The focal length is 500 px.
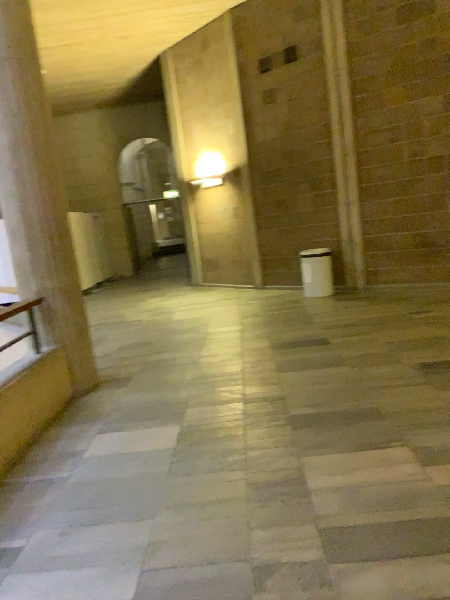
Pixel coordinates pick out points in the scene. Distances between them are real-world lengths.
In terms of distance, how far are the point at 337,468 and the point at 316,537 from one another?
1.89 ft

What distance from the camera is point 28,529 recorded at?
248 centimetres

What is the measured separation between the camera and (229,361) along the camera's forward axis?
4832mm

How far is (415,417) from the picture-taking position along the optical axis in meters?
3.14

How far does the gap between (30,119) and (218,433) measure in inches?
115

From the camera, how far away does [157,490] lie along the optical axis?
2693mm

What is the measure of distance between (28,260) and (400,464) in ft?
10.5

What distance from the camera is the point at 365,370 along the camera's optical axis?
4.10m

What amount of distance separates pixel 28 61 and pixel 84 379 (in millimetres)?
2751

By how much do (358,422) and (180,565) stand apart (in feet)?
5.10

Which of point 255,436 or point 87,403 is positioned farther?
point 87,403

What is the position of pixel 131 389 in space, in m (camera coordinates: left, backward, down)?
(0.82, -4.41, 0.84)

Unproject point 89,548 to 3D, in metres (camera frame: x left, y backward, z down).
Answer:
(0.61, -2.26, 1.15)

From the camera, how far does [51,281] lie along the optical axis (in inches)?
169

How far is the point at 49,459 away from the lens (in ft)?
10.7

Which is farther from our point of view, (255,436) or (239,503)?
(255,436)

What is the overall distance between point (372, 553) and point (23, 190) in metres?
3.58

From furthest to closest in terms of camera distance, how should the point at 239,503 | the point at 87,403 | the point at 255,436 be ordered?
the point at 87,403
the point at 255,436
the point at 239,503

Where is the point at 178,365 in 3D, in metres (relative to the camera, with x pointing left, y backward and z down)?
(0.45, -4.89, 0.71)

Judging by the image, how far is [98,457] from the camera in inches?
125

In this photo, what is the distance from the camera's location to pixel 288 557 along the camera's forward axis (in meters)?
2.03

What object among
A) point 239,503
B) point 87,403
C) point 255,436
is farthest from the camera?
point 87,403
